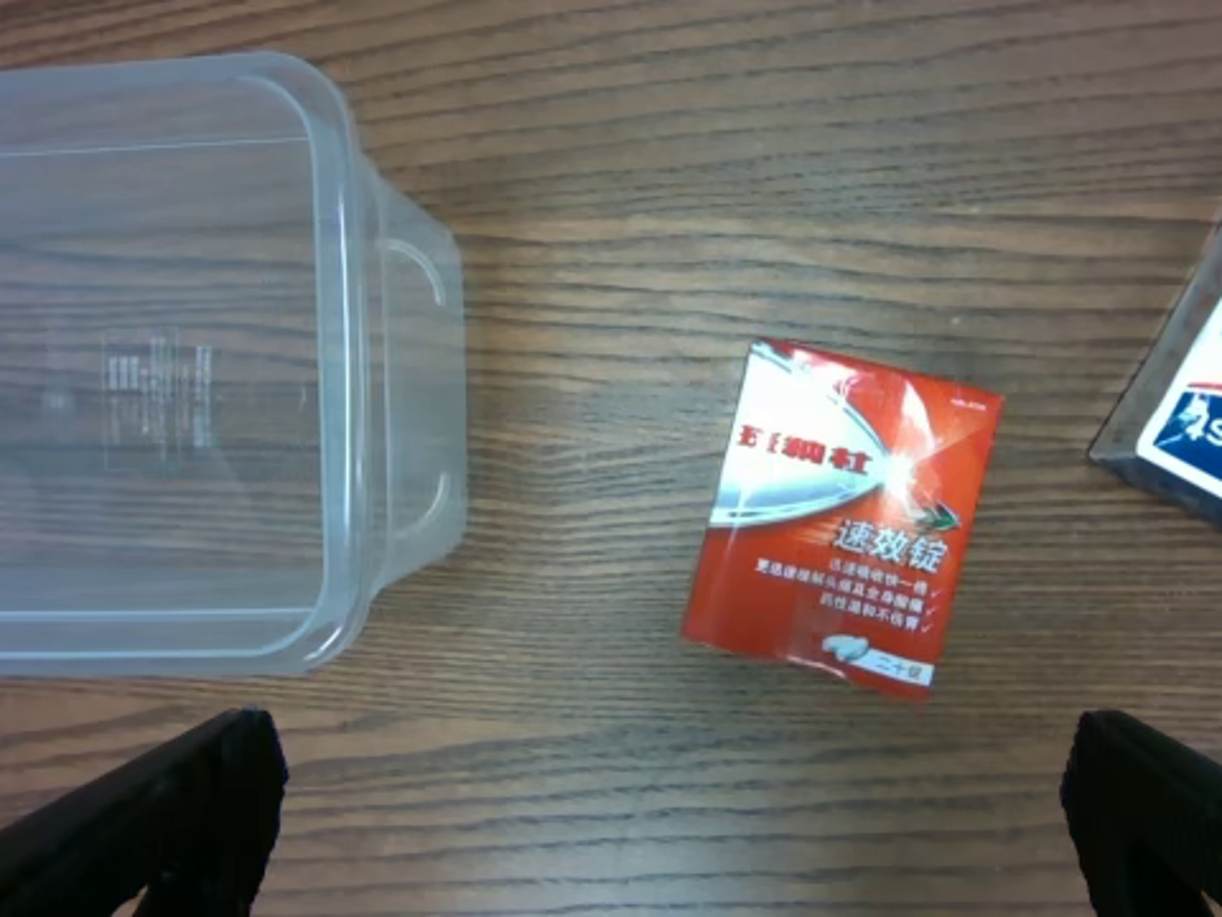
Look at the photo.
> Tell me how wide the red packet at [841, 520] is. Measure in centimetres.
6.7
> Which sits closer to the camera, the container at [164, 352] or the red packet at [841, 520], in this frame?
red packet
